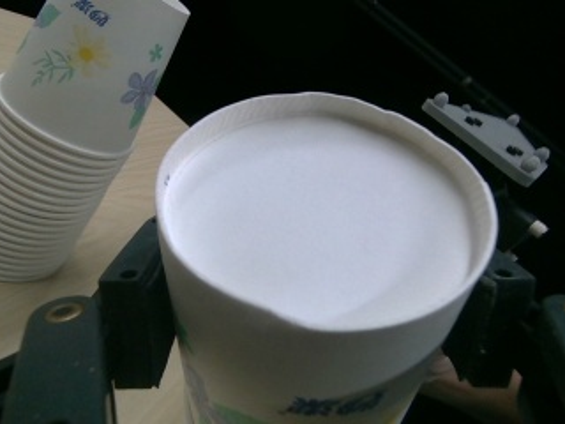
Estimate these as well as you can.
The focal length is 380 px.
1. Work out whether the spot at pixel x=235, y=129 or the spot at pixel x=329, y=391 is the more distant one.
the spot at pixel x=235, y=129
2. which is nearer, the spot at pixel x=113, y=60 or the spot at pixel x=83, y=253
the spot at pixel x=113, y=60
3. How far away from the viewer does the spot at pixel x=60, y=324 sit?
64mm
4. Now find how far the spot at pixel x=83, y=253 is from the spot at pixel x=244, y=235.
245mm
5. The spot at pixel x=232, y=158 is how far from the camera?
81mm
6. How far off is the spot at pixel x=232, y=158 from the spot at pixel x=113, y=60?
121mm
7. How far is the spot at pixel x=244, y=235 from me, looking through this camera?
68mm
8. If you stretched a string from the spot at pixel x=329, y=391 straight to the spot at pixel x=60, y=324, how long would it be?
47mm
